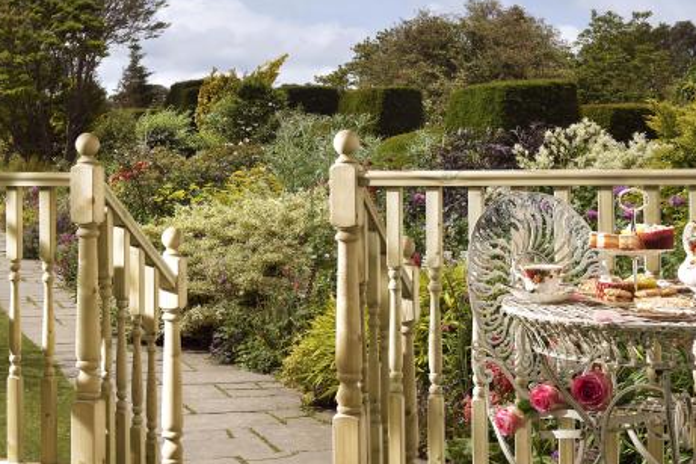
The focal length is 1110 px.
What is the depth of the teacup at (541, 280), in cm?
272.9
